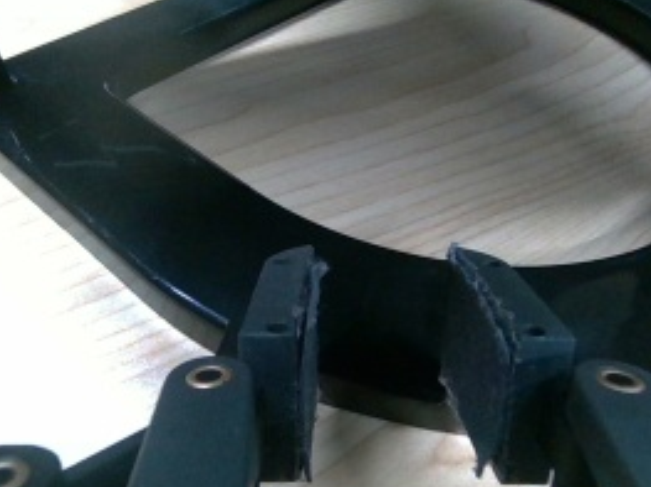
Query: What's the depth of pixel <545, 70> in this frame in inches?
Result: 8.5
Query: How far is pixel <496, 23> from where the picture was taken in inches?
Result: 9.4
Query: How far does pixel <429, 184> lie from the point of view of this shot in inches?
Result: 6.6
